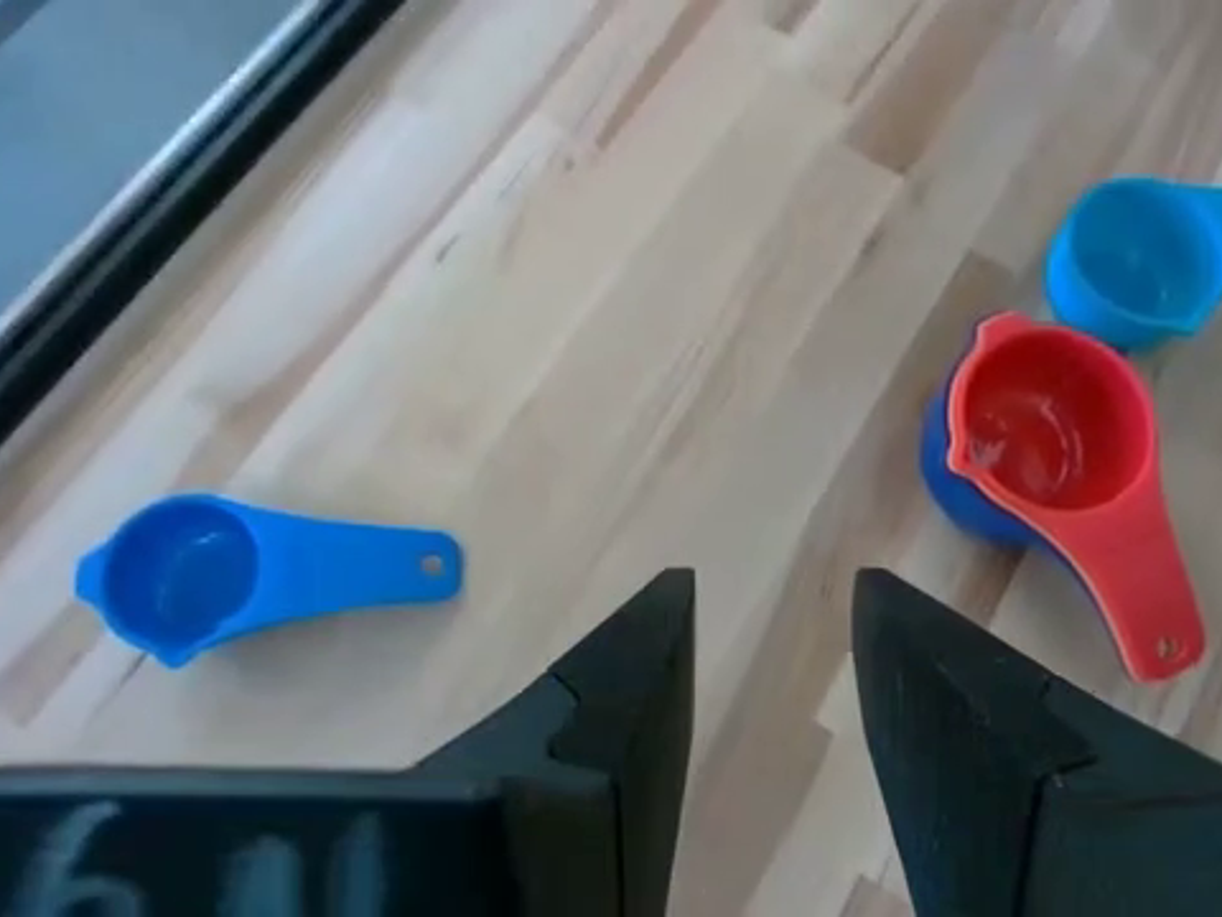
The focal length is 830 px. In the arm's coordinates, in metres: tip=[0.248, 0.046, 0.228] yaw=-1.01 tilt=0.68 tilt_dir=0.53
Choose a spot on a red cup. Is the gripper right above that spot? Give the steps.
Red cup: at (1052, 421)
Spot straight below the gripper: (727, 706)
Offset right in the picture: about 0.138 m
Offset up in the picture: about 0.114 m
Picture right, in the arm's axes = (cos(yaw), sin(yaw)) = (cos(-1.01), sin(-1.01)) = (0.532, -0.847)
Picture up, in the arm's axes = (-sin(yaw), cos(yaw)) = (0.847, 0.532)
Move = offset right * picture right + offset up * picture up = 0.138 * (0.532, -0.847) + 0.114 * (0.847, 0.532) = (0.170, -0.056) m
New position = tip + move = (0.248, 0.046) + (0.170, -0.056) = (0.418, -0.010) m
Distance to move = sqrt(0.170^2 + (-0.056)^2) = 0.179 m
Lined up (within 0.02 m)? 0.179 >= 0.02, so no
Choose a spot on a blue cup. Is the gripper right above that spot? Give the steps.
Blue cup: at (215, 569)
Spot straight below the gripper: (727, 706)
Offset right in the picture: about -0.209 m
Offset up in the picture: about 0.055 m
Picture right, in the arm's axes = (cos(yaw), sin(yaw)) = (cos(-1.01), sin(-1.01)) = (0.532, -0.847)
Picture up, in the arm's axes = (-sin(yaw), cos(yaw)) = (0.847, 0.532)
Move = offset right * picture right + offset up * picture up = -0.209 * (0.532, -0.847) + 0.055 * (0.847, 0.532) = (-0.065, 0.206) m
New position = tip + move = (0.248, 0.046) + (-0.065, 0.206) = (0.183, 0.252) m
Distance to move = sqrt((-0.065)^2 + 0.206^2) = 0.216 m
Lined up (within 0.02 m)? 0.216 >= 0.02, so no
